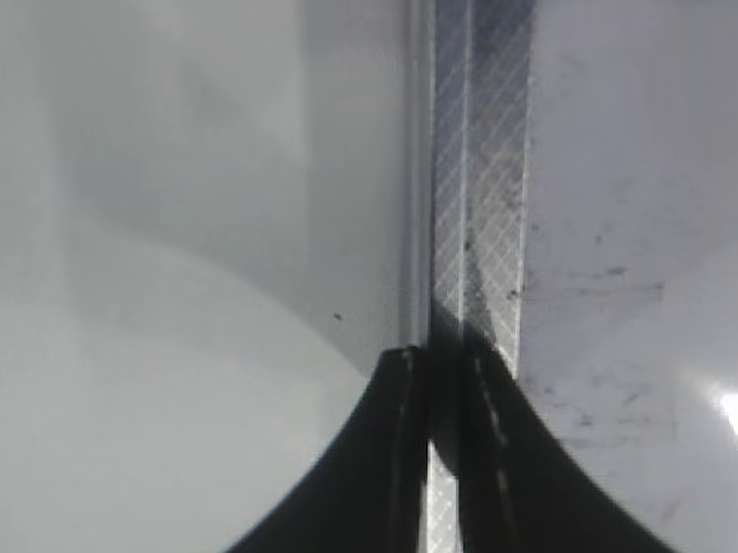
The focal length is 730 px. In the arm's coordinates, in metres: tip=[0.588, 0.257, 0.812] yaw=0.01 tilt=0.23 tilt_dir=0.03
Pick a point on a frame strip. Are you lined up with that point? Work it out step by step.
Frame strip: pixel (480, 118)
Spot straight below the gripper: (431, 396)
Gap right in the image ≈ 0.006 m
Gap up in the image ≈ 0.050 m
Image right, in the arm's axes = (cos(yaw), sin(yaw)) = (cos(0.01), sin(0.01)) = (1.000, 0.010)
Image up, in the arm's axes = (-sin(yaw), cos(yaw)) = (-0.010, 1.000)
Move = gap right * image right + gap up * image up = 0.006 * (1.000, 0.010) + 0.050 * (-0.010, 1.000) = (0.005, 0.050) m
New position = tip + move = (0.588, 0.257) + (0.005, 0.050) = (0.593, 0.307) m
Distance to move = sqrt(0.005^2 + 0.050^2) = 0.050 m
Lined up (within 0.02 m)? 0.050 >= 0.02, so no
